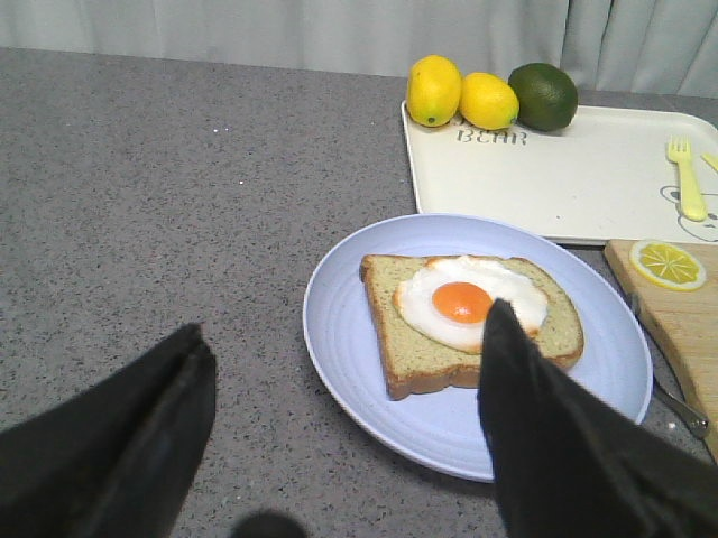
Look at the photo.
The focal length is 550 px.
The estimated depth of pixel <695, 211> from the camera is 52.5cm.
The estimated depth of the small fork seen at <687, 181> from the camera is 56.3cm.
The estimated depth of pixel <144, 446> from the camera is 7.8cm.
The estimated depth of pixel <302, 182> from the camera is 52.6cm.
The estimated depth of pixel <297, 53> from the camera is 72.0cm.
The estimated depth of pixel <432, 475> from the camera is 30.9cm.
